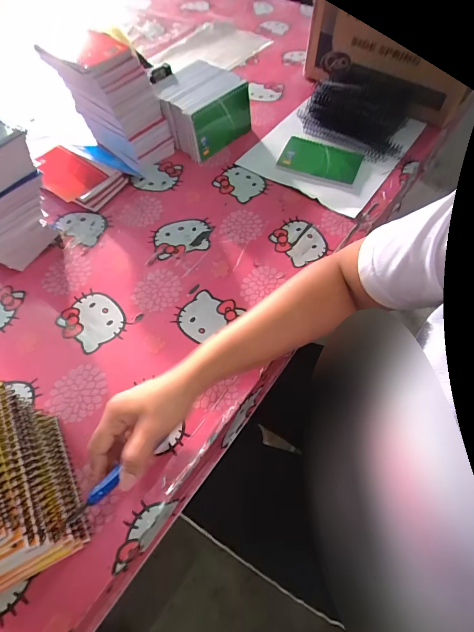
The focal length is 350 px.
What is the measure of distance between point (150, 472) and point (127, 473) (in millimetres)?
68

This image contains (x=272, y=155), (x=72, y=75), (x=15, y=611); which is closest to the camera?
(x=15, y=611)

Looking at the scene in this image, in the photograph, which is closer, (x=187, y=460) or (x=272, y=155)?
(x=187, y=460)

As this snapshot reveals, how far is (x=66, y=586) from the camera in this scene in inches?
12.32

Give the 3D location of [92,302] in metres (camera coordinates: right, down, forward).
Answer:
(-0.191, -0.018, 0.460)

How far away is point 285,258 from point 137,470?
1.092 feet

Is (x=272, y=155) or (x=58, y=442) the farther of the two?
(x=272, y=155)

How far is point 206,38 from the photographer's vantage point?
0.854 metres

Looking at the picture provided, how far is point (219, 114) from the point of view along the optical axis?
65.0cm

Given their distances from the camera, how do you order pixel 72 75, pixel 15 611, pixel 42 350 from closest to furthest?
pixel 15 611, pixel 42 350, pixel 72 75

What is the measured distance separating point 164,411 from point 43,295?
275 mm

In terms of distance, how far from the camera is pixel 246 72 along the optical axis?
0.765m

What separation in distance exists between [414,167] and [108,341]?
1.837ft

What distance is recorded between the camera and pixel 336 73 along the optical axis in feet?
2.199

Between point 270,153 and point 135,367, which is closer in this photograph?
point 135,367

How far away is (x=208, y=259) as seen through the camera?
495mm

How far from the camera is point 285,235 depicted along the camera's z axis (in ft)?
1.701

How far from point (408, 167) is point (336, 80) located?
230 millimetres

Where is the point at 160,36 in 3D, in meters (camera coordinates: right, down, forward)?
(-0.190, -0.693, 0.863)

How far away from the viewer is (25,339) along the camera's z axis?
432mm

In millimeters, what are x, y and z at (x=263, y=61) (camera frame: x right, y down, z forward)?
(61, -585, 799)

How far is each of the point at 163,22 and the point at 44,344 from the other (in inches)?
35.79

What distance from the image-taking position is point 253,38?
84.7cm
